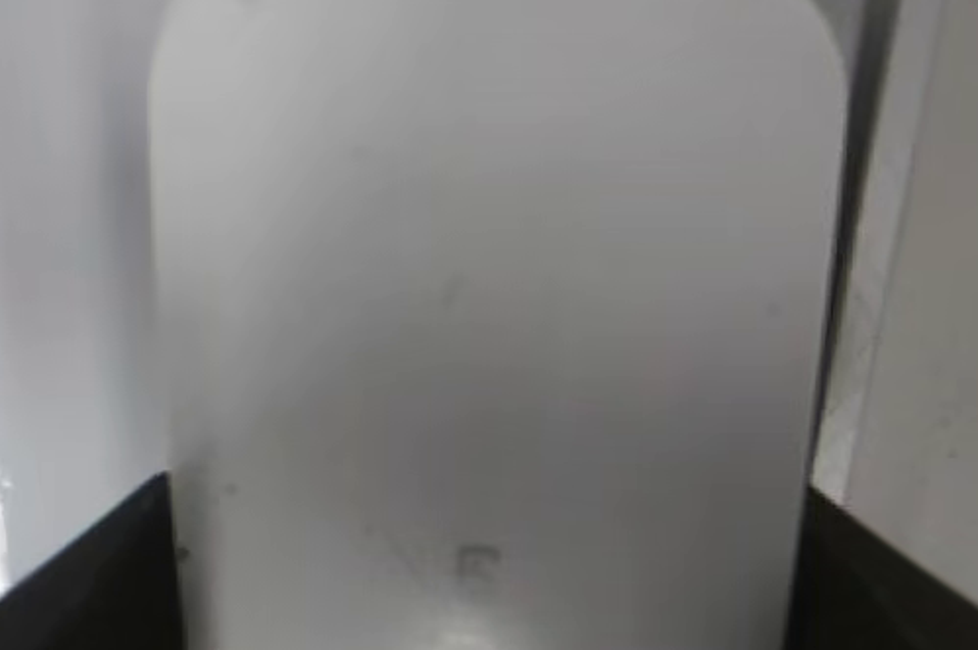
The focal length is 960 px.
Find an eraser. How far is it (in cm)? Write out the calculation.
Pixel: (502, 345)
Endpoints: (165, 364), (818, 364)
Apparent span = 818 − 165 = 653 px
Actual span ≈ 6.4 cm
Distance = focal length × actual span / apparent span = 960 × 6.4 / 653 = 9.4 cm
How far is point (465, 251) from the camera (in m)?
0.091
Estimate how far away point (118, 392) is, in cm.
13.6
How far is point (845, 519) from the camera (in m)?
0.102
